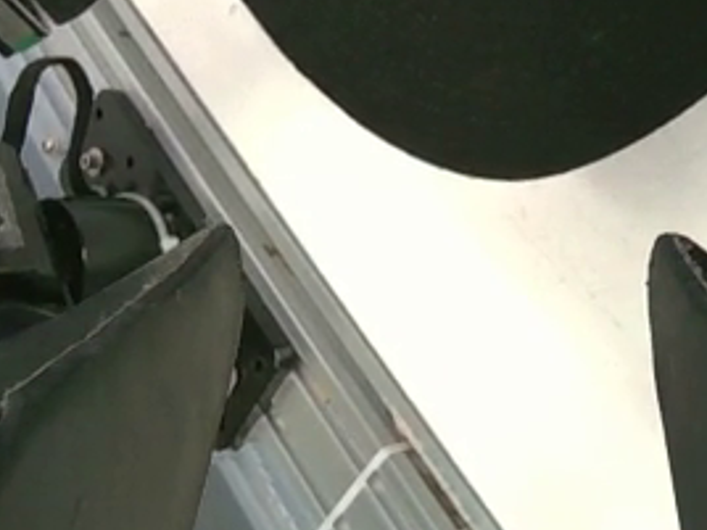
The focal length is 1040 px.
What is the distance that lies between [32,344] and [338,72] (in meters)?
0.171

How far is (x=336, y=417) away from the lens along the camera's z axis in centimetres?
46.6

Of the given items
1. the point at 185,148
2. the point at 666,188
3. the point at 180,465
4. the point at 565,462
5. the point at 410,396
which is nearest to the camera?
the point at 180,465

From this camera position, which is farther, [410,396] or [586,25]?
[410,396]

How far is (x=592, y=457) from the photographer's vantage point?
37.2 cm

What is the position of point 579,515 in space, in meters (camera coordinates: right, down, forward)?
(0.082, 0.090, 0.377)

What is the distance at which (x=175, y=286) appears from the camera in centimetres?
12.5

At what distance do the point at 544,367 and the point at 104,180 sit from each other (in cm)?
28.4

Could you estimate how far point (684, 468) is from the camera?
0.126 metres

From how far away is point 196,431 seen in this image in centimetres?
13.5

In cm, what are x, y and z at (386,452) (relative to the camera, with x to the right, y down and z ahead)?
(1.5, 7.7, 44.4)

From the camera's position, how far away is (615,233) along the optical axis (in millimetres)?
359

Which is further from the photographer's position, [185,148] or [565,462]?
[185,148]

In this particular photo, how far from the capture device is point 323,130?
46.3 cm

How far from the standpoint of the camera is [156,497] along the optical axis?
4.77 inches

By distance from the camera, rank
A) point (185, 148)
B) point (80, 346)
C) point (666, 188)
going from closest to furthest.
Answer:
point (80, 346) < point (666, 188) < point (185, 148)

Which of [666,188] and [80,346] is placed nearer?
[80,346]

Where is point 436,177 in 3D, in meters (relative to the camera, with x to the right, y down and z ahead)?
(0.034, -0.035, 0.418)

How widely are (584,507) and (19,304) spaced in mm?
239

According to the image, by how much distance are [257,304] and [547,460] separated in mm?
168

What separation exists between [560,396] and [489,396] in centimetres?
3.3

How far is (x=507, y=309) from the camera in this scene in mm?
395

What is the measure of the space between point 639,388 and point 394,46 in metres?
0.164
